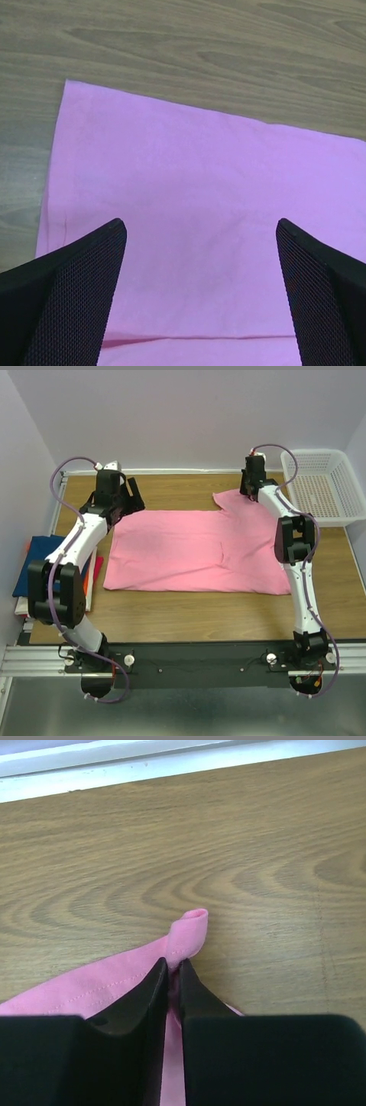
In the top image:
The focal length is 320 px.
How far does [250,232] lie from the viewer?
319 mm

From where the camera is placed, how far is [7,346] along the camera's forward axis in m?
0.069

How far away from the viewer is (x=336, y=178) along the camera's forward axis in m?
0.344

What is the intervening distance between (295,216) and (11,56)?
308 mm

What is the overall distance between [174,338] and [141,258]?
8.4cm

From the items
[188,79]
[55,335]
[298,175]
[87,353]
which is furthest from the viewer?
[298,175]

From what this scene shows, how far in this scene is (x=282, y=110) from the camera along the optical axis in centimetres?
33.4

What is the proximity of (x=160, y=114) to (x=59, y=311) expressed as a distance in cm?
23.8

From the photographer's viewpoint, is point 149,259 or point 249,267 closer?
point 149,259

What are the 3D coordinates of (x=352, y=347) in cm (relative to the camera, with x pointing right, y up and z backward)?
(3.7, -3.6, -6.5)

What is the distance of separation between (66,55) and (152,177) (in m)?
0.132

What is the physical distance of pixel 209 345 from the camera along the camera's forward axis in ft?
0.995

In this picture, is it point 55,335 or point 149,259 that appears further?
point 149,259

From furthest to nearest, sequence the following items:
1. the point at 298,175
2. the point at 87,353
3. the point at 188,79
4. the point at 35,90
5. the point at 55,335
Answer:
the point at 298,175 > the point at 188,79 > the point at 35,90 > the point at 87,353 > the point at 55,335

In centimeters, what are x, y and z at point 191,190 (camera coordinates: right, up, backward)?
(0.9, -0.7, -30.8)

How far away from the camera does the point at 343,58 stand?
354 mm

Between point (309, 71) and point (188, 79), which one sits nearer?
point (188, 79)

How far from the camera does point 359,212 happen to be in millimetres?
350

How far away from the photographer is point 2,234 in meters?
0.274

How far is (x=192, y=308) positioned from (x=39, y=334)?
0.242 meters

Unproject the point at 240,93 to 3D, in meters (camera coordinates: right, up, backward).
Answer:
(0.060, 0.093, -0.324)

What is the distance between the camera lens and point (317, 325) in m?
0.088
